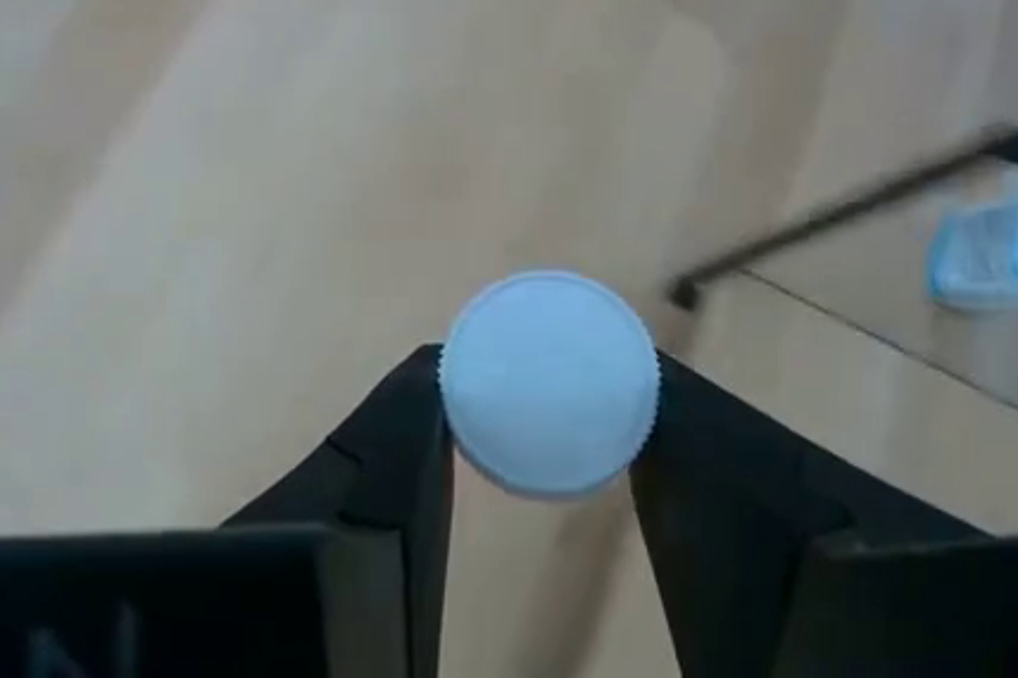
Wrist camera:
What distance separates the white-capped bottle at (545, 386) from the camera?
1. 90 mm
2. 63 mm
1. 90 mm
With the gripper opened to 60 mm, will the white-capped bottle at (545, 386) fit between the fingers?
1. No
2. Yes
2. Yes
